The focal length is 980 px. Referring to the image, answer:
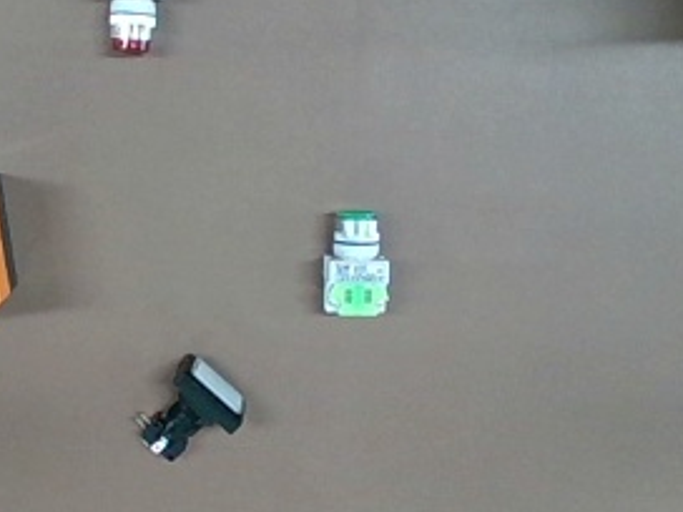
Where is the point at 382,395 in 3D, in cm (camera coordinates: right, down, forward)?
(2.5, 9.0, 64.6)

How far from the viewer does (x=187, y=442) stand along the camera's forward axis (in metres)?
0.63

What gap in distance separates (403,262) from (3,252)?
0.25 meters

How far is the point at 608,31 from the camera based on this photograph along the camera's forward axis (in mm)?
637

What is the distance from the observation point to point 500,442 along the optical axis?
2.177 feet

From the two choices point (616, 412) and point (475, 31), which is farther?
point (616, 412)

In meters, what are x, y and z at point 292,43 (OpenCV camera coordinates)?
(-0.031, -0.132, 0.606)

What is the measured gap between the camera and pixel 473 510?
2.189 feet

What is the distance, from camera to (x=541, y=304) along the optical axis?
0.66 m

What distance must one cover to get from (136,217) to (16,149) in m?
0.09

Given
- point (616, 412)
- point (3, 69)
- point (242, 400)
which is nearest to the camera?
point (3, 69)

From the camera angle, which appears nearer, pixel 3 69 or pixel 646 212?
pixel 3 69

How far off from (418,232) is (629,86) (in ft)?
0.53

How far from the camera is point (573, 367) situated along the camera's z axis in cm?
66.4

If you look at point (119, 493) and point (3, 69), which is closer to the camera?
point (3, 69)

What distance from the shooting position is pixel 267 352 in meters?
0.63

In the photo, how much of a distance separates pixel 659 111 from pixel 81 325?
39.0 cm

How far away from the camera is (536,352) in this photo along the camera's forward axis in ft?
2.16

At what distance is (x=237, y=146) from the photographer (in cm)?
60.9

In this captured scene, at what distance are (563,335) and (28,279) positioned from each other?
346 millimetres

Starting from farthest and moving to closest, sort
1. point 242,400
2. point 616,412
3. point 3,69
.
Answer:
point 616,412, point 242,400, point 3,69

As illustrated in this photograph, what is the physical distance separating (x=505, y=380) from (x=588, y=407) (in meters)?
0.06

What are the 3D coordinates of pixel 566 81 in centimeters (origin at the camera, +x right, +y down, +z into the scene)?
(13.8, -11.0, 63.7)
